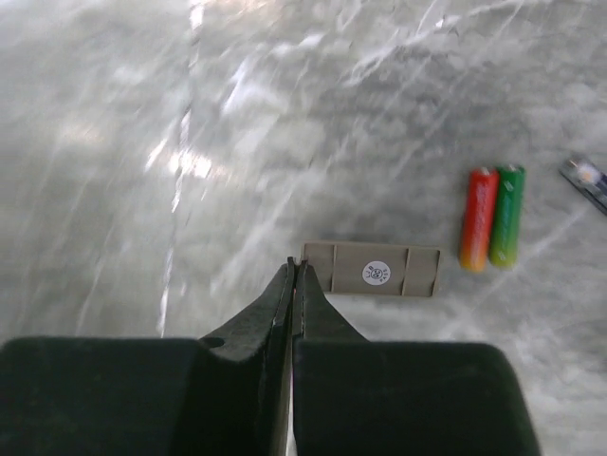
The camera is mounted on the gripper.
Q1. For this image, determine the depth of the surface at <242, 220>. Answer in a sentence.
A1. From the lens, the surface at <242, 220> is about 16 cm away.

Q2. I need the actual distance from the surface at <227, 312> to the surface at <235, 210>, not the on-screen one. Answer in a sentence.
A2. The Euclidean distance from the surface at <227, 312> to the surface at <235, 210> measures 5 cm.

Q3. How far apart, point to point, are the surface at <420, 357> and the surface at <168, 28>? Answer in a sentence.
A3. A straight line from the surface at <420, 357> to the surface at <168, 28> would be 14 cm long.

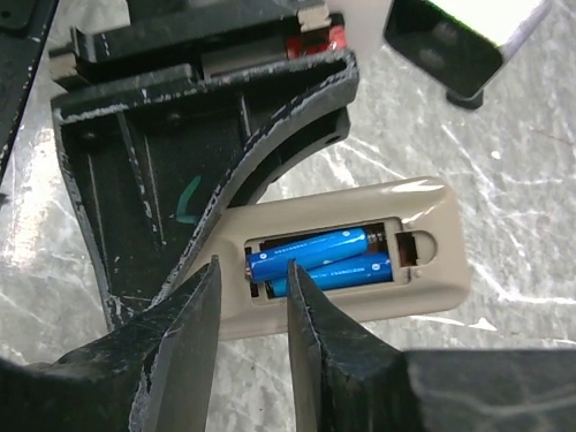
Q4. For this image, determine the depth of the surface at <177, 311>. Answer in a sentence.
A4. From the lens, the surface at <177, 311> is about 10 cm away.

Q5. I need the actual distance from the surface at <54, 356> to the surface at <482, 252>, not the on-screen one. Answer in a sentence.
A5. The Euclidean distance from the surface at <54, 356> to the surface at <482, 252> measures 38 cm.

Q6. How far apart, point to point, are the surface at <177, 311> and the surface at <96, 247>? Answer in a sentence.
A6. A straight line from the surface at <177, 311> to the surface at <96, 247> would be 7 cm long.

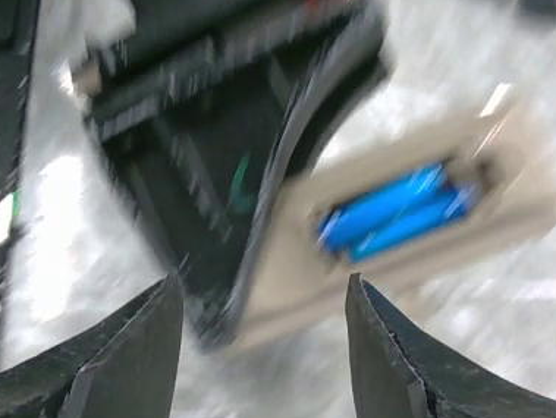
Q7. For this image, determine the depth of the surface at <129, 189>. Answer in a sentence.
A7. From the lens, the surface at <129, 189> is about 19 cm away.

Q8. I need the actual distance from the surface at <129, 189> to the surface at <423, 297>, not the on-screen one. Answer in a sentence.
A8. The Euclidean distance from the surface at <129, 189> to the surface at <423, 297> measures 26 cm.

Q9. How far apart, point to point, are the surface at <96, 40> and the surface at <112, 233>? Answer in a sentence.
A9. A straight line from the surface at <96, 40> to the surface at <112, 233> would be 14 cm long.

